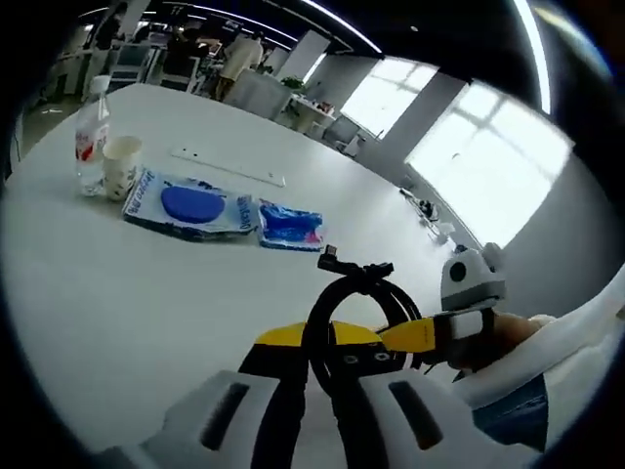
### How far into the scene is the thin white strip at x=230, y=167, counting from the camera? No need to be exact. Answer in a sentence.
It's roughly 0.42 metres from the lens.

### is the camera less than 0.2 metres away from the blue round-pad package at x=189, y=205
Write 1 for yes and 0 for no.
0

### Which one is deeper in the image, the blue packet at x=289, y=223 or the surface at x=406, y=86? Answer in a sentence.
The surface at x=406, y=86 is farther.

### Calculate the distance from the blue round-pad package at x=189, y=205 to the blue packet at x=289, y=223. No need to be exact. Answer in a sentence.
My estimate is 0.18 metres.

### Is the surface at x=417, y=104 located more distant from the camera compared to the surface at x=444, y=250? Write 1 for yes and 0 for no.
1

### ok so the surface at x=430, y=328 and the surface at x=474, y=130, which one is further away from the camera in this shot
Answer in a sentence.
The surface at x=474, y=130 lies farther out.

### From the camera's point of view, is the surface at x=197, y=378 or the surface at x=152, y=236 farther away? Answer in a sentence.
The surface at x=152, y=236 sits farther back.

